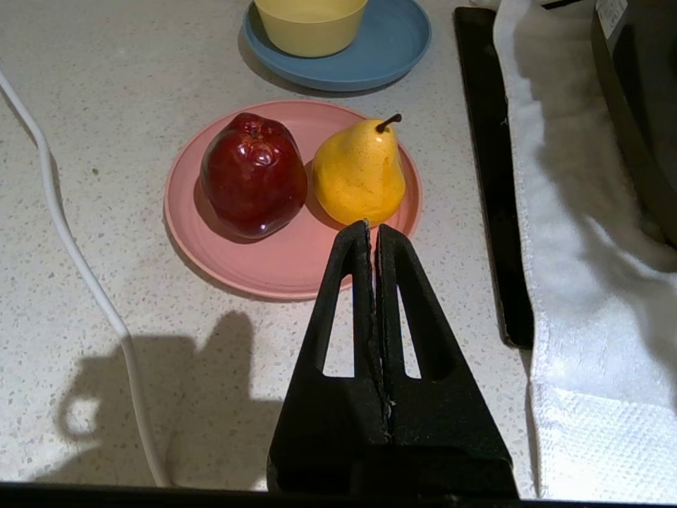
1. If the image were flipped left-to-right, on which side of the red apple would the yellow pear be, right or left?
left
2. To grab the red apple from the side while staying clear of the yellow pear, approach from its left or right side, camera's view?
left
